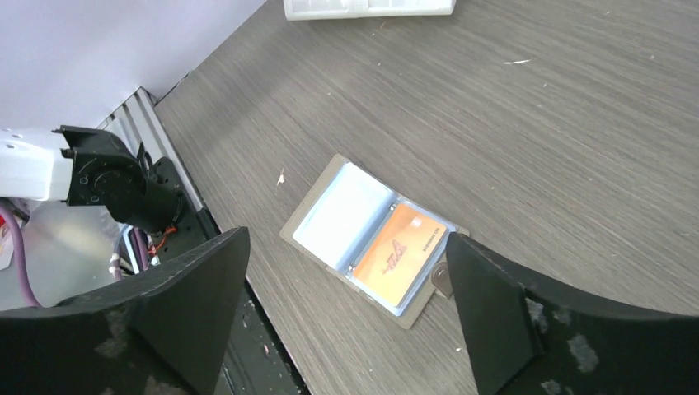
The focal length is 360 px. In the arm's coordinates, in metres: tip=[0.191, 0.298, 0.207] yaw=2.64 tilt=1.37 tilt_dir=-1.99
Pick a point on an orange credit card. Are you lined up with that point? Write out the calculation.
Orange credit card: pixel (391, 263)
Where the gripper would land, going straight down: (433, 312)
Offset right in the picture ≈ -0.032 m
Offset up in the picture ≈ 0.044 m
Picture right, in the arm's axes = (cos(yaw), sin(yaw)) = (cos(2.64), sin(2.64)) = (-0.877, 0.481)
Picture up, in the arm's axes = (-sin(yaw), cos(yaw)) = (-0.481, -0.877)
Move = offset right * picture right + offset up * picture up = -0.032 * (-0.877, 0.481) + 0.044 * (-0.481, -0.877) = (0.007, -0.054) m
Target = tip + move = (0.191, 0.298) + (0.007, -0.054) = (0.198, 0.244) m
Distance to move = sqrt(0.007^2 + (-0.054)^2) = 0.054 m
Lined up (within 0.02 m)? 0.054 >= 0.02, so no
